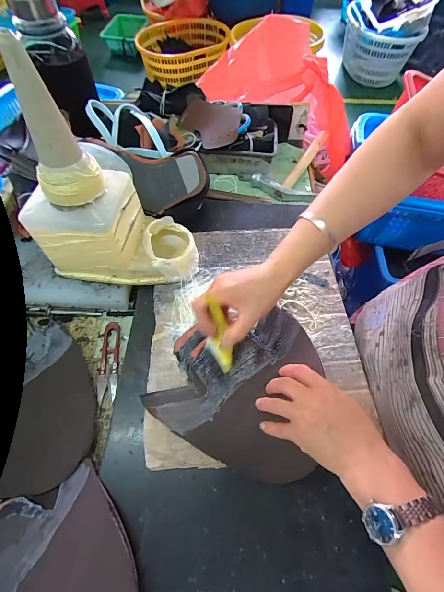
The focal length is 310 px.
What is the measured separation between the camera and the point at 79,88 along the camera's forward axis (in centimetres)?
53.3

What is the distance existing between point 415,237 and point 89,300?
789mm

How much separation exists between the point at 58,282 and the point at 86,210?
15.0 cm

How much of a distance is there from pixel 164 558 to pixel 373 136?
474 millimetres

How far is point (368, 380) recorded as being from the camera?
0.390 m

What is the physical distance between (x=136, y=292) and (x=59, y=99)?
0.363 m

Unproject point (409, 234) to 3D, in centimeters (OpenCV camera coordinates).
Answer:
(47.8, -15.8, 78.1)

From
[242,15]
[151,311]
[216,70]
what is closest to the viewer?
[151,311]

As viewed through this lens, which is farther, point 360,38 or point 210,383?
point 360,38

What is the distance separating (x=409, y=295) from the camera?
356 mm

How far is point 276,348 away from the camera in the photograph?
401 mm

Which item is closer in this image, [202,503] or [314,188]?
[202,503]

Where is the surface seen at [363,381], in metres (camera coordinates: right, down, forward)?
(0.179, 0.109, 0.388)

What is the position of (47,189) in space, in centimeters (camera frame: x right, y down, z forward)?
(-20.0, -12.2, 35.1)

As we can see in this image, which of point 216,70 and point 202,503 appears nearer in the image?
point 202,503

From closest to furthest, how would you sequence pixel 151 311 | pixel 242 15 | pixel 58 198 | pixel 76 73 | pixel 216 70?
1. pixel 58 198
2. pixel 151 311
3. pixel 76 73
4. pixel 216 70
5. pixel 242 15

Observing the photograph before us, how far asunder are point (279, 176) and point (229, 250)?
257 millimetres

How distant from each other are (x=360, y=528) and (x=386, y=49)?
286.3 centimetres

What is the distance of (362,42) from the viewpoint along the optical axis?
2.133 meters

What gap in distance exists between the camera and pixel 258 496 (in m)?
0.334

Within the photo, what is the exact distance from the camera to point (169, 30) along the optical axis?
2.007m

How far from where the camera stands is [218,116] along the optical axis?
572 millimetres

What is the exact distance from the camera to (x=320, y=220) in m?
0.341
